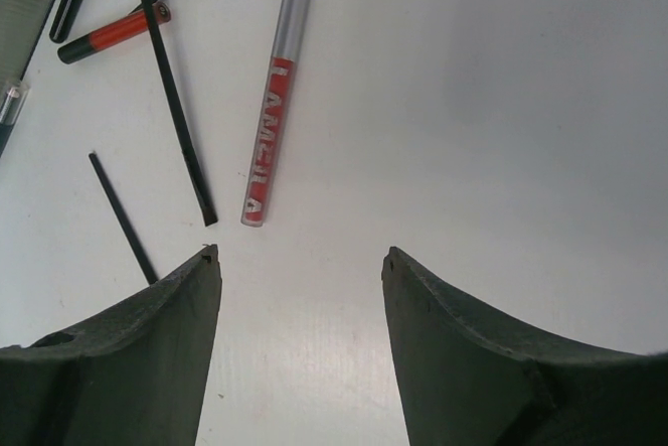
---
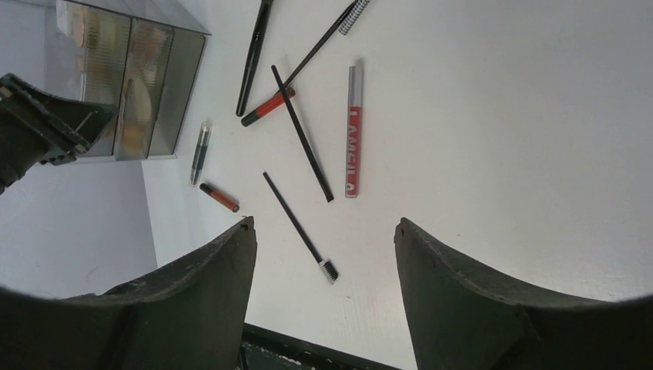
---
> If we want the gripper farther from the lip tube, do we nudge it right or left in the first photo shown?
right
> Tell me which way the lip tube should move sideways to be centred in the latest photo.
right
